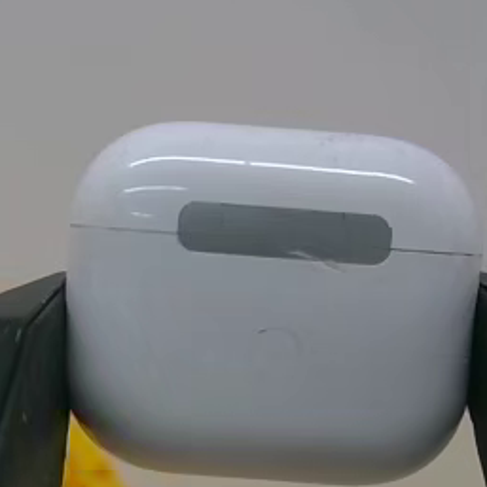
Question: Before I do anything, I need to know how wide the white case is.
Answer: 4.8 centimeters

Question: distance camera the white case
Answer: 8.7 centimeters

